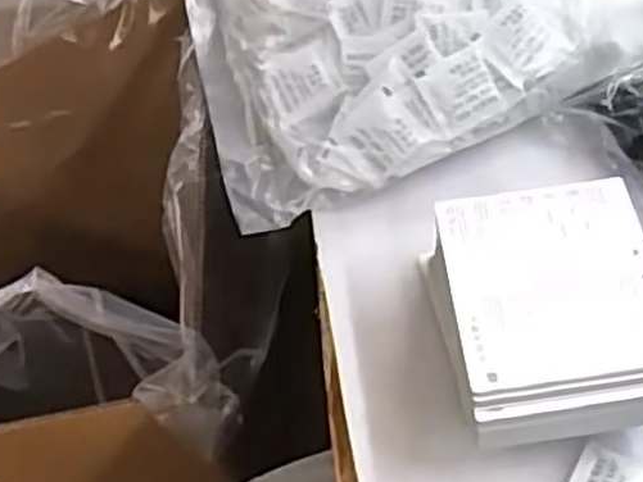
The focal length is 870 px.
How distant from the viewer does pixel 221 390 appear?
0.631m

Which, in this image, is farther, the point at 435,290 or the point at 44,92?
the point at 44,92

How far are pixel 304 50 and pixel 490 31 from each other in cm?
10.9

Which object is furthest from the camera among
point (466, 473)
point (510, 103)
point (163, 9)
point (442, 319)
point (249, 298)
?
point (163, 9)

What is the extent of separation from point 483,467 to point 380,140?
0.186 m

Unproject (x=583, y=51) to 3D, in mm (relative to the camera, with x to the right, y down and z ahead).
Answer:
(150, -109, 483)

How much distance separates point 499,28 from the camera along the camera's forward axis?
477 millimetres

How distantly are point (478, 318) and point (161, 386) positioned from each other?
1.040 feet

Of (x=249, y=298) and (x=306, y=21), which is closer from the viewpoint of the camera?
(x=306, y=21)

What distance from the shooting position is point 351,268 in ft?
1.539

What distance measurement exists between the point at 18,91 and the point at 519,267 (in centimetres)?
74.9

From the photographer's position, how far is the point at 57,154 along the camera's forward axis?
1049 mm

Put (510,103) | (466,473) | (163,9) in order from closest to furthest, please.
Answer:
(466,473) → (510,103) → (163,9)

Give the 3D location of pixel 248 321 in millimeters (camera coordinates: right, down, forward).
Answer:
(-53, 60, 666)

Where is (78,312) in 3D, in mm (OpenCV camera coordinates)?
(-174, 51, 656)

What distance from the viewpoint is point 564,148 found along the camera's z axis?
49.9 centimetres

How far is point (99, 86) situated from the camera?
98.7cm

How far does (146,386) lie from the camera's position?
2.043 ft

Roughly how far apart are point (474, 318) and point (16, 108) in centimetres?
76.5

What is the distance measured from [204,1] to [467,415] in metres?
0.335

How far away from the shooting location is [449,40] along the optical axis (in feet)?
1.561

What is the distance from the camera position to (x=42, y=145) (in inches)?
40.92

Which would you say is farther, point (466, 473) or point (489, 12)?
point (489, 12)
